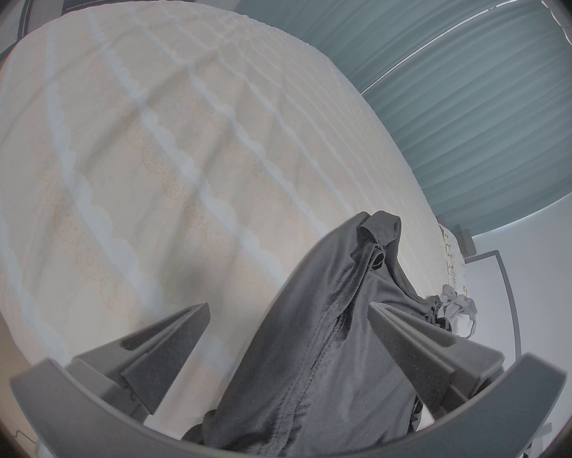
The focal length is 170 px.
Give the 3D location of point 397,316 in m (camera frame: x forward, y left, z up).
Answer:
(0.068, -0.052, -0.042)

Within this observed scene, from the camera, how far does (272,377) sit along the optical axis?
4.04 inches

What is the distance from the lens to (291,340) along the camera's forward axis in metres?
0.122

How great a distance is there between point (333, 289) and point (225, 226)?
120 mm

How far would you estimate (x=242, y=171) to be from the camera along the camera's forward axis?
6.02 inches

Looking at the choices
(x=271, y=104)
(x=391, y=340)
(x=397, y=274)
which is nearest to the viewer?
(x=391, y=340)

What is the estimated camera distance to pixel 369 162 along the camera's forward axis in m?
0.385

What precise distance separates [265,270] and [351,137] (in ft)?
1.271

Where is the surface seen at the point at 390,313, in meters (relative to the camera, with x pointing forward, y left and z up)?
(0.072, -0.051, -0.042)

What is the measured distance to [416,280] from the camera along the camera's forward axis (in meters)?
0.363

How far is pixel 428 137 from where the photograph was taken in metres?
1.024

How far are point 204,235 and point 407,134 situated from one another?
163.5 centimetres

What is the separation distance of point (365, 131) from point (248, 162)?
51.5cm

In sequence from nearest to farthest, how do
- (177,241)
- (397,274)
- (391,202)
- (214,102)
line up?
1. (177,241)
2. (214,102)
3. (397,274)
4. (391,202)

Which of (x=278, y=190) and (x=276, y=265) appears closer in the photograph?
(x=276, y=265)

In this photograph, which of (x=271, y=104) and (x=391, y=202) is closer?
(x=271, y=104)

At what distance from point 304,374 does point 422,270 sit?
49.9cm

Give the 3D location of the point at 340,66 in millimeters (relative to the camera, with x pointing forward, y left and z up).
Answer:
(1020, -441, 1313)

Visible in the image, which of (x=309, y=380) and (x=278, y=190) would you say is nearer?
(x=309, y=380)

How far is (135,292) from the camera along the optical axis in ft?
0.262

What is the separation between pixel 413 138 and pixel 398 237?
1.429m

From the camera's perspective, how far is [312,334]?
0.137 metres

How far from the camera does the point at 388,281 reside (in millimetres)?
240
